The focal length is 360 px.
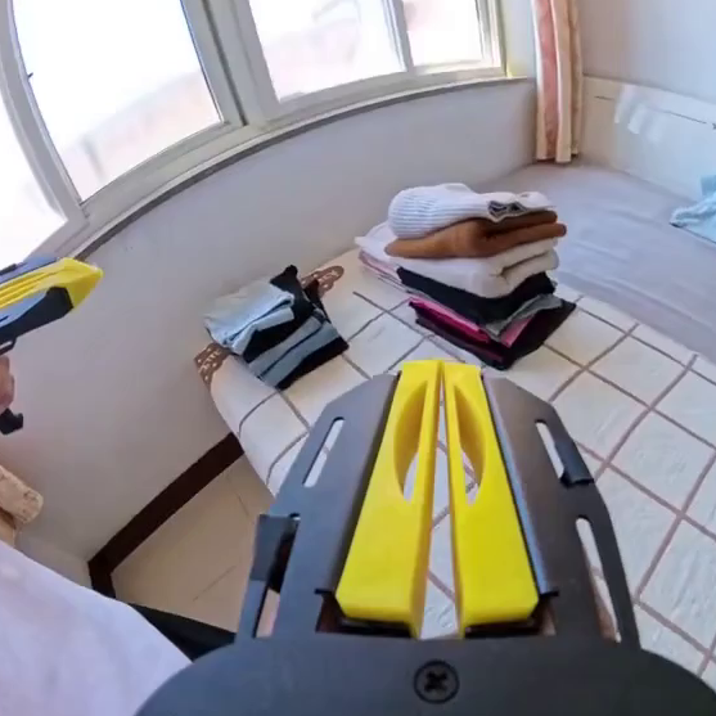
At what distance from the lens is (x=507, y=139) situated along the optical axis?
1.99 metres

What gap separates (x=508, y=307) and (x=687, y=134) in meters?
2.27

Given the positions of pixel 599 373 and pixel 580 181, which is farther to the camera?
pixel 580 181

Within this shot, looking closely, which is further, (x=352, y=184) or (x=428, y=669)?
(x=352, y=184)

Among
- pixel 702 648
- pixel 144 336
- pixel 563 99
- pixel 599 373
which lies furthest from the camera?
pixel 563 99

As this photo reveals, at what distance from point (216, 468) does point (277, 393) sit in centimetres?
82.8

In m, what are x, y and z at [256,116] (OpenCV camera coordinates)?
(-0.452, -0.970, 1.286)

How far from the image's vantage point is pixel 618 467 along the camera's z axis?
681 mm

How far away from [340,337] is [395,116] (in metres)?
1.12

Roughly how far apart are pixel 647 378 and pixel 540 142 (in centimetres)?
211.4

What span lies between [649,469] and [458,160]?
6.021ft

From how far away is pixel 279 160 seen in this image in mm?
1307

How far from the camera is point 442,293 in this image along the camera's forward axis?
949 millimetres

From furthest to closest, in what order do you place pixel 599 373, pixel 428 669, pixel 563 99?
1. pixel 563 99
2. pixel 599 373
3. pixel 428 669

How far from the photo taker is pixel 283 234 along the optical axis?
1452 millimetres

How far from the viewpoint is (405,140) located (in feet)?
5.20

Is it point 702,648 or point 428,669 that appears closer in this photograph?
point 428,669

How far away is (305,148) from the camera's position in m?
1.34

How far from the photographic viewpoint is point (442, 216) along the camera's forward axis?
0.83m

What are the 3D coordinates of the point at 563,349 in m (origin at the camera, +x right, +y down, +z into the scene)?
(0.624, -0.042, 0.976)

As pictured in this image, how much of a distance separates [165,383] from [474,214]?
1.30m

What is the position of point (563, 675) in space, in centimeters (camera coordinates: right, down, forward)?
(2.8, 4.6, 3.3)

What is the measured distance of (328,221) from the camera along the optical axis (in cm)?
154.6
